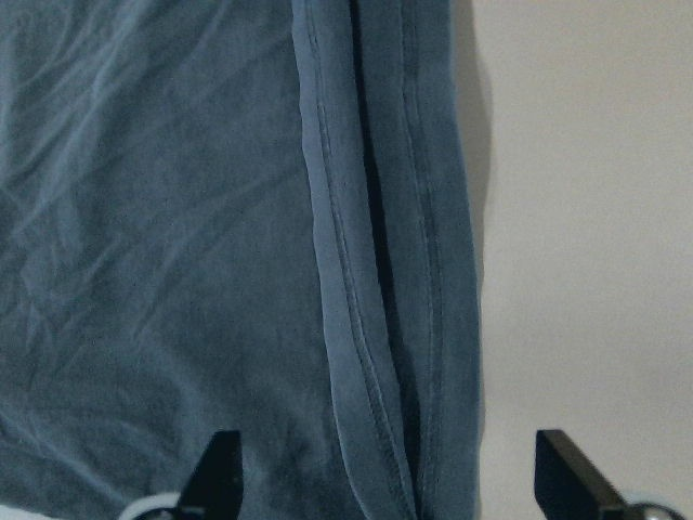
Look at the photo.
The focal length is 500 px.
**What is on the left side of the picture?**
It is a piece of dark blue-grey cloth, possibly a garment, with stitched edges.

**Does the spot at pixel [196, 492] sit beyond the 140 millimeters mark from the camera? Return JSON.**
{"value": false}

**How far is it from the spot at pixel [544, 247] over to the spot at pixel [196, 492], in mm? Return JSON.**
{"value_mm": 165}

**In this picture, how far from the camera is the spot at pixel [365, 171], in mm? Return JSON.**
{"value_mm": 231}

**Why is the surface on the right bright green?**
It isn't green; it's pale beige or off-white.

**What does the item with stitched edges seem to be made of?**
It seems to be made of soft woven or knitted fabric.

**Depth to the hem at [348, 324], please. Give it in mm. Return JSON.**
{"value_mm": 228}

